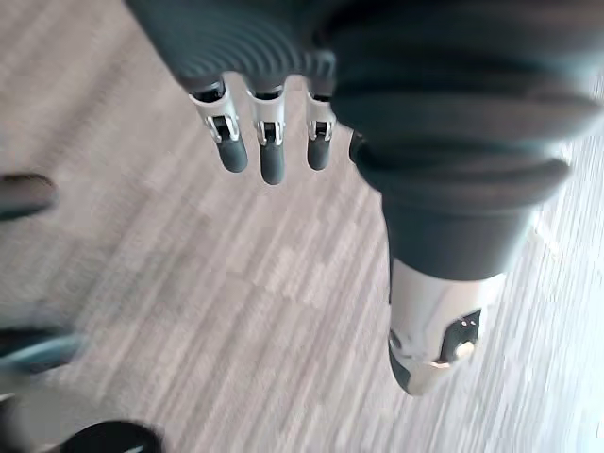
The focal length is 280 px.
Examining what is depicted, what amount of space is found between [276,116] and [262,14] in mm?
78

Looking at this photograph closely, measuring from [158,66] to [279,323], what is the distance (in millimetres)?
602

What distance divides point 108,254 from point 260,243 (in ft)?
0.960

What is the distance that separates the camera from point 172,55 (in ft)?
0.297

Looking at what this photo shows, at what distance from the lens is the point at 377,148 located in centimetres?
6.0

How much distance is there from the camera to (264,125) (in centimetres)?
15.8

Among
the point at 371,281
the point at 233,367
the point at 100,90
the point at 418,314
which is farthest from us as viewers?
the point at 371,281

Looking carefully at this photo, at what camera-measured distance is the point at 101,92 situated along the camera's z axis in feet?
1.591

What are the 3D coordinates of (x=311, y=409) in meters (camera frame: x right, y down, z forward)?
(0.007, 0.478, 0.778)

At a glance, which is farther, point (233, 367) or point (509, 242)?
point (233, 367)

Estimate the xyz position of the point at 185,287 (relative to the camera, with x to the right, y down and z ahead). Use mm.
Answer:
(-253, 109, 582)

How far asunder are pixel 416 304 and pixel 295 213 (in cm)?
65.2

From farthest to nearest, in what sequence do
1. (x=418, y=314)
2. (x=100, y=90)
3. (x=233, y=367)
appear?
(x=233, y=367), (x=100, y=90), (x=418, y=314)

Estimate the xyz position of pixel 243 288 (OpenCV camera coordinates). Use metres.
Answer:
(-0.153, 0.125, 0.654)

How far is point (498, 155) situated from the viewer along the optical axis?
0.168 ft

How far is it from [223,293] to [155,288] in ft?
0.442

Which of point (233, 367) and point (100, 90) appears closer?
point (100, 90)

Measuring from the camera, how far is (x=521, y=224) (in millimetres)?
63

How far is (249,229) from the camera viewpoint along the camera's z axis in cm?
65.8

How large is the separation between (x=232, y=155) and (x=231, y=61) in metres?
0.090

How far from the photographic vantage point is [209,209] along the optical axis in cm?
60.3

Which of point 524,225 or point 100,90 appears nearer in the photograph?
point 524,225

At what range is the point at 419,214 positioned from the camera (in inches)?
2.49
